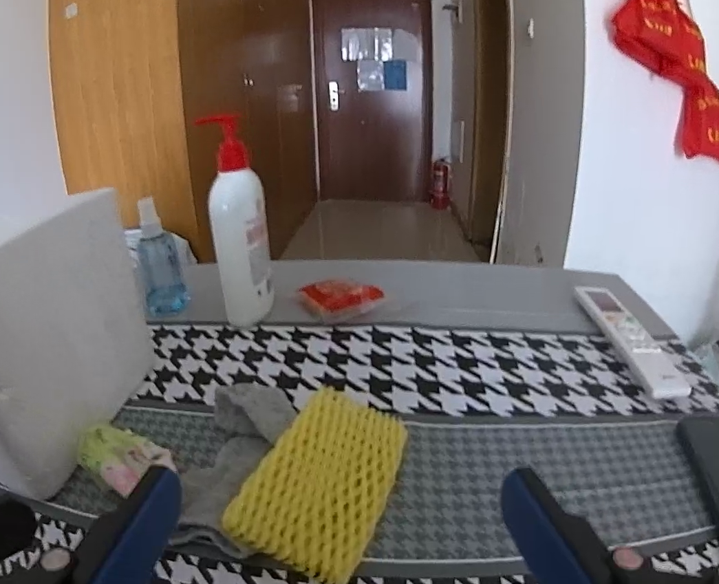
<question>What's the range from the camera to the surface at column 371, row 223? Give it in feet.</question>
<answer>10.6 ft</answer>
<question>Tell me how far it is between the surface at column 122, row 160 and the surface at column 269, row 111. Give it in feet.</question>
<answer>3.7 ft</answer>
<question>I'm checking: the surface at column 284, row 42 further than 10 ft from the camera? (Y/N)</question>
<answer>N</answer>
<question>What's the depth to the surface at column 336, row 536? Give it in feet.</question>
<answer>0.6 ft</answer>
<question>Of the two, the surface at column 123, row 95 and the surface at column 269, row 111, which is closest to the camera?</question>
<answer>The surface at column 123, row 95</answer>
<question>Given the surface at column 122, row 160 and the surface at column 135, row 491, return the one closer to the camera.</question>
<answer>The surface at column 135, row 491</answer>
